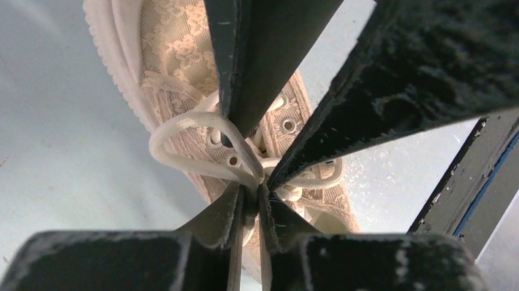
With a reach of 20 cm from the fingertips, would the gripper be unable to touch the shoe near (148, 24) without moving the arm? no
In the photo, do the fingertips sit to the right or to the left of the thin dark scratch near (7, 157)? right
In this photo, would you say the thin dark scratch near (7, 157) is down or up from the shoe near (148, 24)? down
